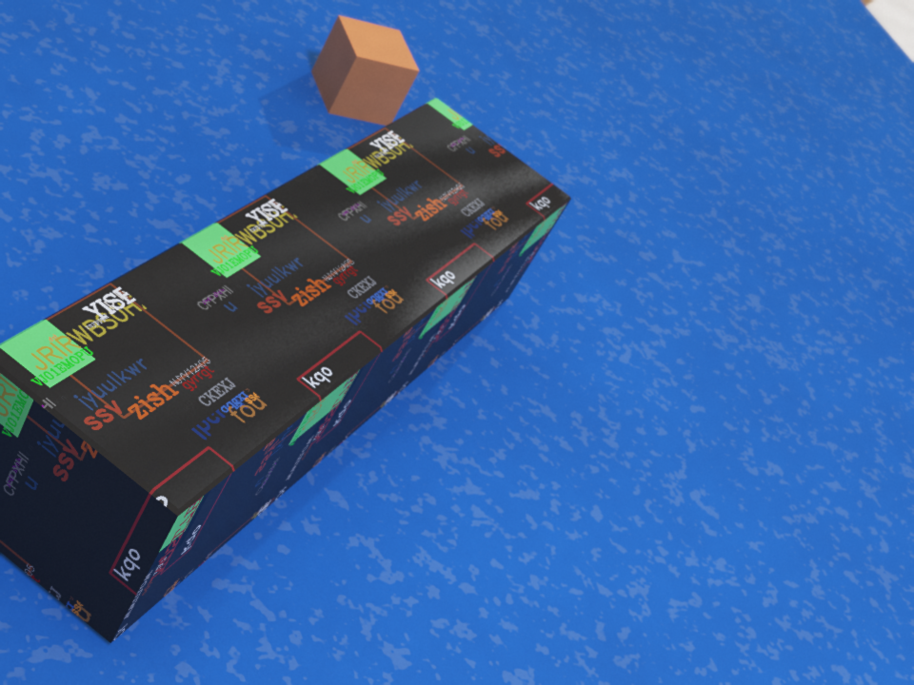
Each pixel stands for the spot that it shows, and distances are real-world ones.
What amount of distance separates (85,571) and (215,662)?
0.035m

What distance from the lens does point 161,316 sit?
33.8cm

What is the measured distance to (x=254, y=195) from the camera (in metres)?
0.461

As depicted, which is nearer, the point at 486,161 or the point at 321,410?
the point at 321,410

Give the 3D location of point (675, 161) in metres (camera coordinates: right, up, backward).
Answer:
(0.083, 0.069, -0.605)

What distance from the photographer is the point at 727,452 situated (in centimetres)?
47.5

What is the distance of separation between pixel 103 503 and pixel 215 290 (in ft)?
0.210

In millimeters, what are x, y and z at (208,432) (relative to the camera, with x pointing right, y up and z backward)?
(-49, -18, -318)

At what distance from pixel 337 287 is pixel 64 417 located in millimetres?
89

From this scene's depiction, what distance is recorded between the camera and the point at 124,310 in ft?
1.094

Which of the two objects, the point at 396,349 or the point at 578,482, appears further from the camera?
the point at 578,482

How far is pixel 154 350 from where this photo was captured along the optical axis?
0.329 meters

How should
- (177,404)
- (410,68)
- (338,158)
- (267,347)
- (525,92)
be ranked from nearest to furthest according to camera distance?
(177,404), (267,347), (338,158), (410,68), (525,92)

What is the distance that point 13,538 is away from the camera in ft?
1.056

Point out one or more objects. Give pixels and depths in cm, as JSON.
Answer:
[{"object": "cube", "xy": [364, 70], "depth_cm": 50.7}]

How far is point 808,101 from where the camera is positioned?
713 millimetres

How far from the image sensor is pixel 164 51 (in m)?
0.496

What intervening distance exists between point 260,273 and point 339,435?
1.88 inches
